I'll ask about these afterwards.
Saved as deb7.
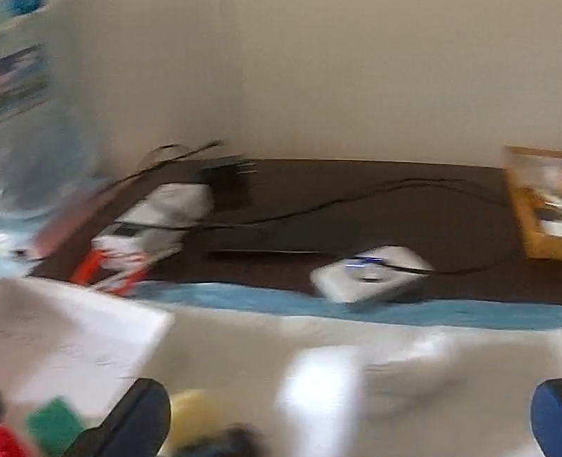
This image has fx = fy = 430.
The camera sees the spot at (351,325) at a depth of 35.5 cm.
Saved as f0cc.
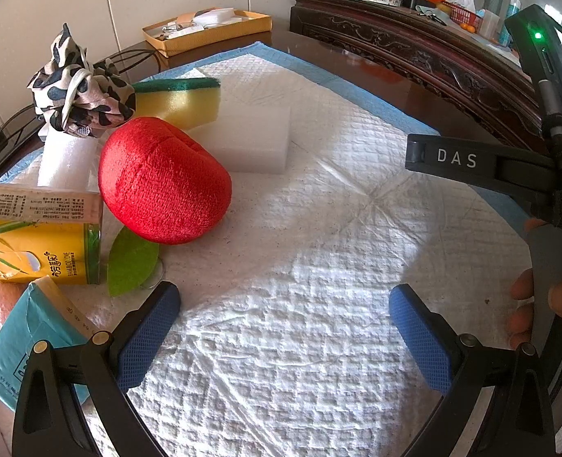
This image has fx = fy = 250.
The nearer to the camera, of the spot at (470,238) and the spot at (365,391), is the spot at (365,391).
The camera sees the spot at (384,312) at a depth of 10.8 cm.
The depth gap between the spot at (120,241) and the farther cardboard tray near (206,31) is 18.3 cm.
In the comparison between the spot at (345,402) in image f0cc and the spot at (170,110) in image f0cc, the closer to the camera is the spot at (345,402) in image f0cc.
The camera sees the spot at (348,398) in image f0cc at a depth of 8.7 cm.
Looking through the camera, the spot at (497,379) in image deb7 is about 27.6 cm away.
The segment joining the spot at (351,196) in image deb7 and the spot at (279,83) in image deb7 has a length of 25.7 cm.
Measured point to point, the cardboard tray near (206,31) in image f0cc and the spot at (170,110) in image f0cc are 31.5 cm apart.
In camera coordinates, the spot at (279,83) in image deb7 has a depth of 70.5 cm.
